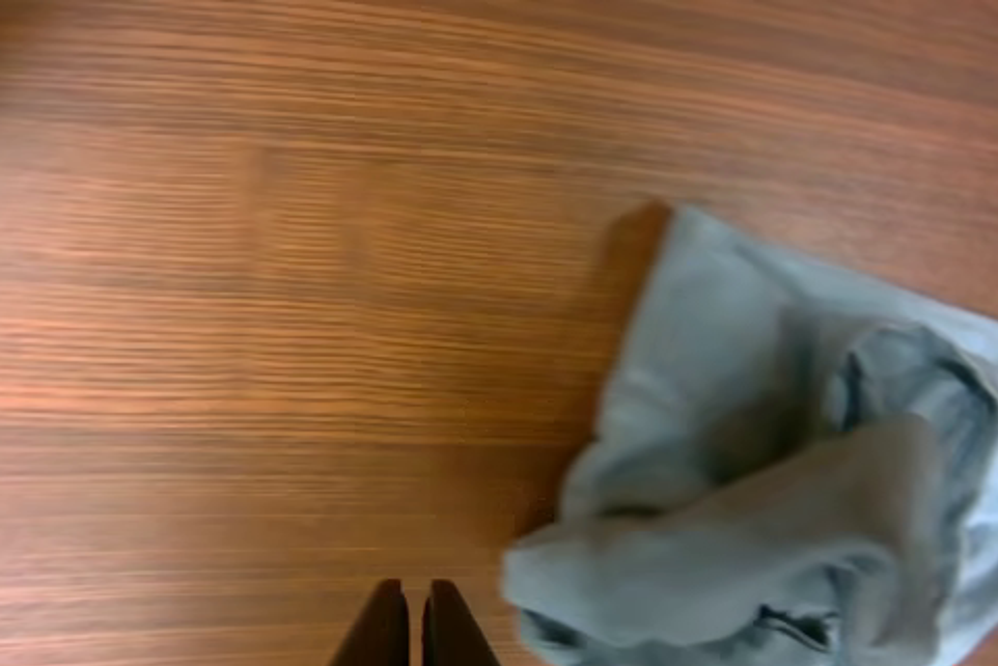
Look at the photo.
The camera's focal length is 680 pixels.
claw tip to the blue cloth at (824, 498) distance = 20 centimeters.
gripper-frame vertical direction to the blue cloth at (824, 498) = Down.
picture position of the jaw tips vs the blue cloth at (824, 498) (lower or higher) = Lower.
